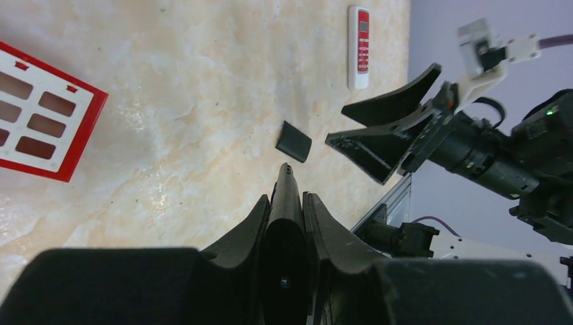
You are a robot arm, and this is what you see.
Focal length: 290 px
distance from camera to the spot at (285, 233)? Use cm. Answer in a sentence.
The distance between the camera and the spot at (285, 233) comes out to 8.8 cm.
Does the point at (490, 68) or the point at (352, 174) sit farther from the camera? Answer in a sentence.
Looking at the point at (490, 68) and the point at (352, 174), the one further back is the point at (352, 174).
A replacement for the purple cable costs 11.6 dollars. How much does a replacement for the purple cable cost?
A replacement costs 11.6 dollars.
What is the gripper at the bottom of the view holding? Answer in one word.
Nothing
How much distance separates the camera from the point at (55, 40)? Use cm. Answer in a sentence.
The camera is separated from the point at (55, 40) by 19.5 cm.
I need to know: is the point at (414, 24) over 130 cm from the camera?
Nope
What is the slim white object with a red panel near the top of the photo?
It looks like a remote control.
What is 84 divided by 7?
12
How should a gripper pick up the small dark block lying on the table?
Gently, by its opposite sides
